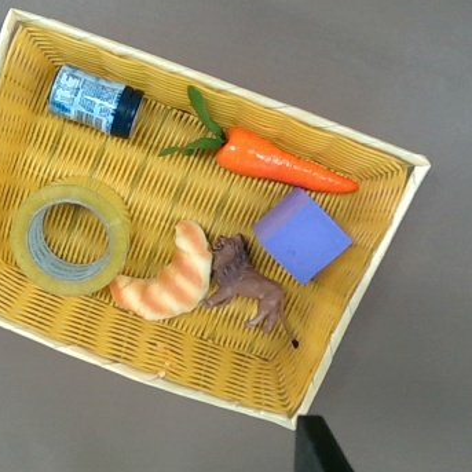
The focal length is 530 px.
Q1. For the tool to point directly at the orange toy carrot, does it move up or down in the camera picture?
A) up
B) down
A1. A

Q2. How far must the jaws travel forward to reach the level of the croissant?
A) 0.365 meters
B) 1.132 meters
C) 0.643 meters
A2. A

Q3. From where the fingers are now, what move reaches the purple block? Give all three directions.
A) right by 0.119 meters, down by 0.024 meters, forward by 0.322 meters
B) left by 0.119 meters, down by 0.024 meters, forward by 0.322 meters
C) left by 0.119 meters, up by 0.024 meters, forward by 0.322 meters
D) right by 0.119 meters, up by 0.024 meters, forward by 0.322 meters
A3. D

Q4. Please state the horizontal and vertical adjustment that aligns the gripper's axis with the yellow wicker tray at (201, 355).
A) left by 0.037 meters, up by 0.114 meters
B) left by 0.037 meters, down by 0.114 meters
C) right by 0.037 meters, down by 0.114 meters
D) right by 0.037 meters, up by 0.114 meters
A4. C

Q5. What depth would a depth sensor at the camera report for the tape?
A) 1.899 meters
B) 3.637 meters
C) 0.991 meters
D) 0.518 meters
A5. D

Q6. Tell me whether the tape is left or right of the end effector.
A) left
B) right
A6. A

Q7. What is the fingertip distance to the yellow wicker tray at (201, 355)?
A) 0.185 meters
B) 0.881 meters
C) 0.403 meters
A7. C

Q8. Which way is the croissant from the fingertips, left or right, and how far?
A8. Right by 0.006 meters

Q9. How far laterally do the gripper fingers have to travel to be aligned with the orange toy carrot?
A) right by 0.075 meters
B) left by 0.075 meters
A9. A

